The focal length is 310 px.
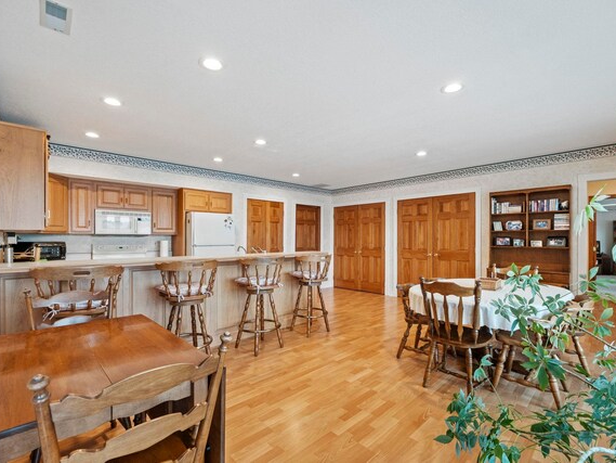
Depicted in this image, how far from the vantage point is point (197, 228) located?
507 centimetres

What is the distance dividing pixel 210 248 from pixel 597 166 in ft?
18.7

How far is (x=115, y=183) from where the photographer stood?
4721mm

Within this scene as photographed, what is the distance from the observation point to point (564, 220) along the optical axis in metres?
4.30

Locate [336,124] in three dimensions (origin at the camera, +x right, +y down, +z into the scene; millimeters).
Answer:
(299, -1121, 3243)

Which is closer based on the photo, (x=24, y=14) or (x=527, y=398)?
(x=24, y=14)

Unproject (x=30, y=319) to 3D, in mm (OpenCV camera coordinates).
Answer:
(-1564, 496, 1820)

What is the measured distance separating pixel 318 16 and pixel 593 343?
4.22m

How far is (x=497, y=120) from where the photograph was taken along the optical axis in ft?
10.0

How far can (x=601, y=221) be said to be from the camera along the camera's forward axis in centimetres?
914

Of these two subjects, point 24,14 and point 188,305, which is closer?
point 24,14

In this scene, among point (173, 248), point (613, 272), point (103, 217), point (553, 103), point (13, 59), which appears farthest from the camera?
point (613, 272)

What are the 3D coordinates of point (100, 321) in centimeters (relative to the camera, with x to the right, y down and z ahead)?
(-119, 52, 184)

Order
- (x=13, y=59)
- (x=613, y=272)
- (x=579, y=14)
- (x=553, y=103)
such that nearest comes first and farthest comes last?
(x=579, y=14) → (x=13, y=59) → (x=553, y=103) → (x=613, y=272)

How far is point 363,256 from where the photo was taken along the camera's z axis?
686 centimetres

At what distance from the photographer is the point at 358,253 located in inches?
273

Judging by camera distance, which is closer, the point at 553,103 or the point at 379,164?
the point at 553,103

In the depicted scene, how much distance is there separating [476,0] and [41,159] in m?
3.29

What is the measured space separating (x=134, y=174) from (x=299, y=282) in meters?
2.98

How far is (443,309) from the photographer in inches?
97.5

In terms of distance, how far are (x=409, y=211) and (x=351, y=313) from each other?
96.1 inches

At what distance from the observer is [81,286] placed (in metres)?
2.60

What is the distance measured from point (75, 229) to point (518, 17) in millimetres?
5270
